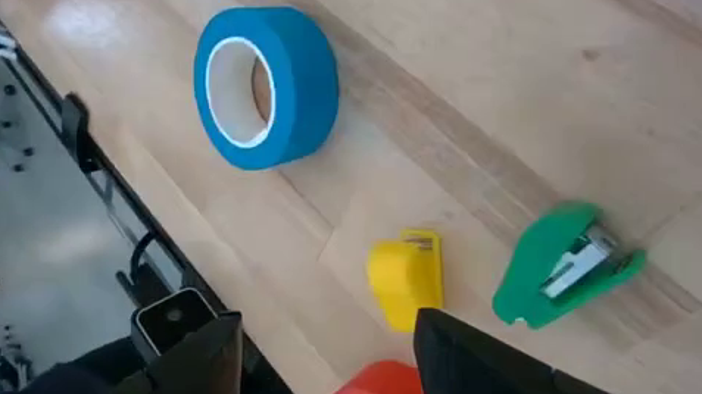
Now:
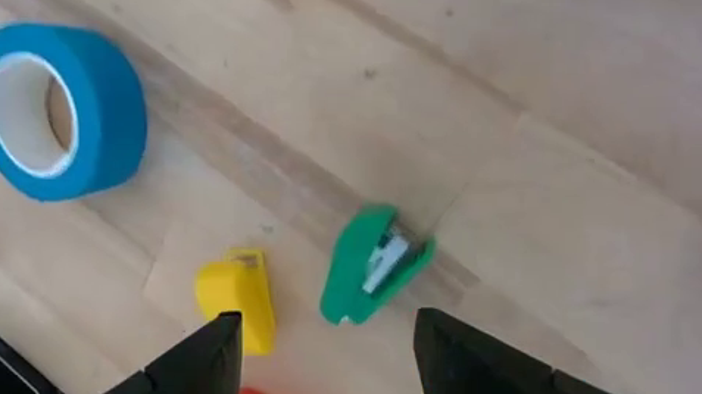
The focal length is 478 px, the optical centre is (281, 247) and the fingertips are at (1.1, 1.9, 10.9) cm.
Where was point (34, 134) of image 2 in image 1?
[240, 109]
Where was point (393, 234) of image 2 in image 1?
[590, 240]
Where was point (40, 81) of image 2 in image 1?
[248, 62]
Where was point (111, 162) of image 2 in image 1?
[301, 137]
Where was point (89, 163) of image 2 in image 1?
[282, 138]
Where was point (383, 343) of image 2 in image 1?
[562, 352]
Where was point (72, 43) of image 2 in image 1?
[277, 26]
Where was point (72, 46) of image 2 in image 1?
[277, 29]
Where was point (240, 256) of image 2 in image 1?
[415, 237]
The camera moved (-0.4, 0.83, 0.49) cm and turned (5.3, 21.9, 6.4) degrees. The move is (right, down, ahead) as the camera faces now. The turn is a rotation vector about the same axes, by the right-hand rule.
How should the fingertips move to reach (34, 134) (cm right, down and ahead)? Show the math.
In image 1: (240, 109)
Lens distortion: small
With the camera's turn undone = (240, 109) rotated by (-5.3, -21.9, -6.4) degrees = (28, 159)
Shift in y = 159 - 134 = 25 px
Pixels from centre = 159 - 247 = -88 px
Depth = (focal length * move down - pixels from centre * move ahead) / shift = (478 * 0.83 - (-88) * 0.49) / 25 = (396.74 - (-43.12)) / 25 = 439.86 / 25 = 17.6 cm
Right of the camera = (x - centre x) * depth / focal length = (34 - 281) * 17.6 / 478 = -9.1 cm
Down from the camera = (y - centre y) * depth / focal length = (134 - 247) * 17.6 / 478 = -4.2 cm
Offset = (right, down, depth) - fingertips = (-9.1, -4.2, 17.6) - (1.1, 1.9, 10.9) = (-10.2, -6.1, 6.7) cm
Between the fingers? no
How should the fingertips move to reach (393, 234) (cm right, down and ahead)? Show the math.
In image 1: (590, 240)
Lens distortion: small
With the camera's turn undone = (590, 240) rotated by (-5.3, -21.9, -6.4) degrees = (374, 262)
Shift in y = 262 - 234 = 28 px
Pixels from centre = 262 - 247 = 15 px
Depth = (focal length * move down - pixels from centre * move ahead) / shift = (478 * 0.83 - 15 * 0.49) / 28 = (396.74 - 7.35) / 28 = 389.39 / 28 = 13.9 cm
Right of the camera = (x - centre x) * depth / focal length = (393 - 281) * 13.9 / 478 = 3.3 cm
Down from the camera = (y - centre y) * depth / focal length = (234 - 247) * 13.9 / 478 = -0.4 cm
Offset = (right, down, depth) - fingertips = (3.3, -0.4, 13.9) - (1.1, 1.9, 10.9) = (2.2, -2.3, 3.0) cm
Between the fingers? no
